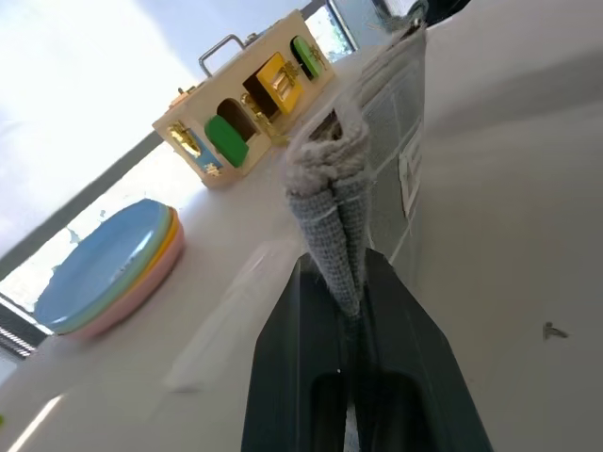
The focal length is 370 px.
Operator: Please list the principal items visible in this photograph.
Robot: Stacked colourful dishes, wooden box with small doors, grey fabric item, black gripper
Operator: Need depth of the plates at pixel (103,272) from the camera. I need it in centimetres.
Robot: Roughly 46.2 centimetres.
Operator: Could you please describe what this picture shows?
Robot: A black gripper holds the edge of a grey fabric item above a pale surface, with a stack of colourful dishes and a wooden box with small coloured doors in the background.
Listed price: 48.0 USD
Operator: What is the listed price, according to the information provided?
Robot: The listed price is 48.0 USD.
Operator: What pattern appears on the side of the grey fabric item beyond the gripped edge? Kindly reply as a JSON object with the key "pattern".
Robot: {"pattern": "grid of pale lines"}
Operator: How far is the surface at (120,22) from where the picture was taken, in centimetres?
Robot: Roughly 76.9 centimetres.
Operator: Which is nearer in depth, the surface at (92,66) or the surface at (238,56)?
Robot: The surface at (238,56).
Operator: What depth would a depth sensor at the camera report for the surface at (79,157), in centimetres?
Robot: Roughly 74.1 centimetres.
